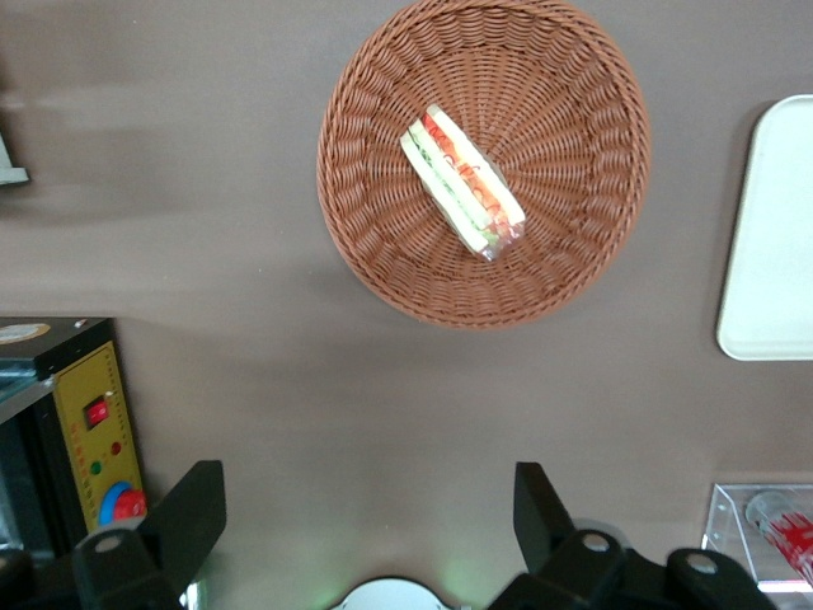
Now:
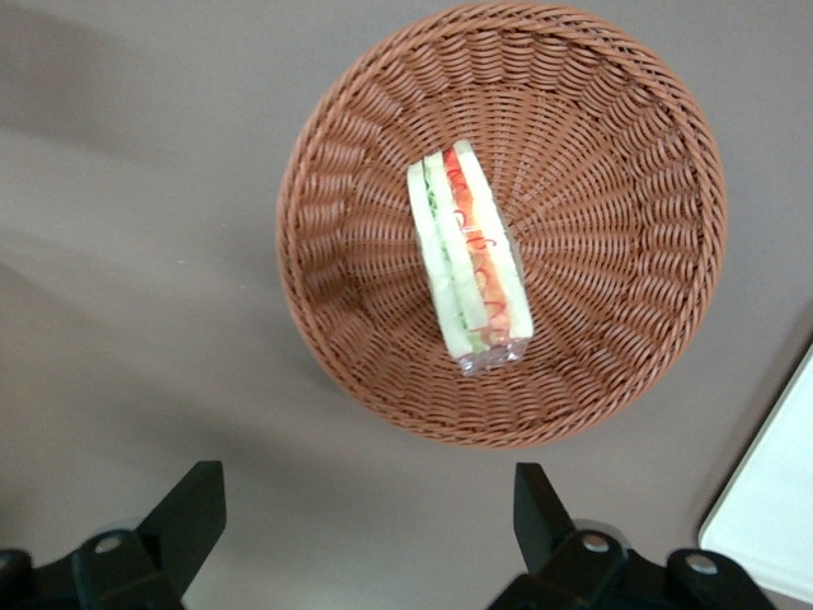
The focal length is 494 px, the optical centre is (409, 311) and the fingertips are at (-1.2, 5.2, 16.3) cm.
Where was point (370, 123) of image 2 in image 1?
[362, 118]
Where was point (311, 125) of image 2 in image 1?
[323, 133]
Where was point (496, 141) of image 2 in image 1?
[455, 96]
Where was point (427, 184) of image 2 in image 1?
[417, 145]
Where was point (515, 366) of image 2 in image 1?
[529, 257]
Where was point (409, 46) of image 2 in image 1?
[372, 54]
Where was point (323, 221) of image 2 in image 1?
[353, 201]
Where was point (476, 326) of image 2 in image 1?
[485, 225]
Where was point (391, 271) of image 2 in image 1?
[414, 219]
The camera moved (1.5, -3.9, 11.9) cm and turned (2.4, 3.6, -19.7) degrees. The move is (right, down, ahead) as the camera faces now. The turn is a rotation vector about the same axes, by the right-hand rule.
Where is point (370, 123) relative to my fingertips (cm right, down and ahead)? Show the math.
Match in image 1: (362, 118)
Lens distortion: small
Without the rotation = (362, 118) rotated by (-2.4, -3.6, 19.7) degrees = (396, 131)
Parallax in x = 396 − 370 = 26 px
Pixels from centre = 396 − 409 = -13 px
Depth = (focal length × move right − pixels from centre × move ahead) ÷ parallax = (494 × 1.5 − (-13) × 11.9) ÷ 26 = (741 − (-154.7)) ÷ 26 = 895.7 ÷ 26 = 34.5 cm
Right of the camera = (x − centre x) × depth ÷ focal length = (370 − 409) × 34.5 ÷ 494 = -2.7 cm
Down from the camera = (y − centre y) × depth ÷ focal length = (123 − 311) × 34.5 ÷ 494 = -13.1 cm
From the fingertips = (right, down, depth) − fingertips = (-2.7, -13.1, 34.5) − (-1.2, 5.2, 16.3) = (-1.5, -18.3, 18.2) cm
Between the fingers? no
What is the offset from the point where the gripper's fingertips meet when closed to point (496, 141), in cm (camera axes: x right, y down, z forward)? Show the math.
Match in image 1: (455, 96)
Lens distortion: small
Without the rotation = (455, 96) rotated by (-2.4, -3.6, 19.7) degrees = (488, 143)
Parallax in x = 488 − 496 = -8 px, too small to triangulate
Estimated depth ≈ 34.7 cm
Right of the camera = (x − centre x) × depth ÷ focal length = (496 − 409) × 34.7 ÷ 494 = 6.1 cm
Down from the camera = (y − centre y) × depth ÷ focal length = (141 − 311) × 34.7 ÷ 494 = -11.9 cm
From the fingertips = (right, down, depth) − fingertips = (6.1, -11.9, 34.7) − (-1.2, 5.2, 16.3) = (7.3, -17.1, 18.4) cm
Between the fingers? no
